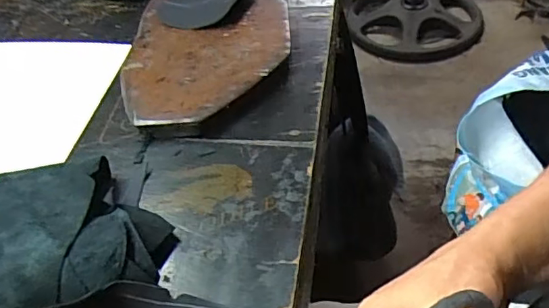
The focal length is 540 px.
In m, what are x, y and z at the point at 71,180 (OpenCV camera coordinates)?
(-0.161, 0.021, 0.432)

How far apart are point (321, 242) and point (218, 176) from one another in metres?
0.64

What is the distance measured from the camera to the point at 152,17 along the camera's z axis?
634 millimetres

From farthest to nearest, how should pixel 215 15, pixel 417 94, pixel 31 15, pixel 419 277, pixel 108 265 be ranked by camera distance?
pixel 417 94 > pixel 31 15 > pixel 215 15 > pixel 108 265 > pixel 419 277

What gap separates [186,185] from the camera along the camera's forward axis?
0.47 metres

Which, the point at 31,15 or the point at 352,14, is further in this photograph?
the point at 352,14

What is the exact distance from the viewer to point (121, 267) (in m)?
0.36

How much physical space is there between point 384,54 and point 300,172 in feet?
4.62

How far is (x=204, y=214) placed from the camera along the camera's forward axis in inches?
17.34

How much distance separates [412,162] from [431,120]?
195mm

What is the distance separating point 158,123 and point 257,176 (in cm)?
11.2

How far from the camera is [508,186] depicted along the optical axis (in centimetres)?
54.4

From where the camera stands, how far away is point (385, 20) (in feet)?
6.10

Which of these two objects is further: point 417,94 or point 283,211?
point 417,94

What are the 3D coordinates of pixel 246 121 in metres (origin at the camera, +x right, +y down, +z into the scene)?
(-0.027, -0.031, 0.510)

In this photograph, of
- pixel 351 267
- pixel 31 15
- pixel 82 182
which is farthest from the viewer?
pixel 351 267

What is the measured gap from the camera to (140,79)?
1.805ft

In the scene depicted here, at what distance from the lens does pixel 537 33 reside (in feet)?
5.82

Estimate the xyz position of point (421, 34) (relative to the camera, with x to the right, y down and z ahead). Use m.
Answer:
(0.497, -0.404, 1.797)

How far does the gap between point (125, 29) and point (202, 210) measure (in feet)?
1.08

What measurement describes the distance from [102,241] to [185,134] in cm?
16.0

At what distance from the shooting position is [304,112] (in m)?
0.52

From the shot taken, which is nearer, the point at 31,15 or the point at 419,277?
the point at 419,277
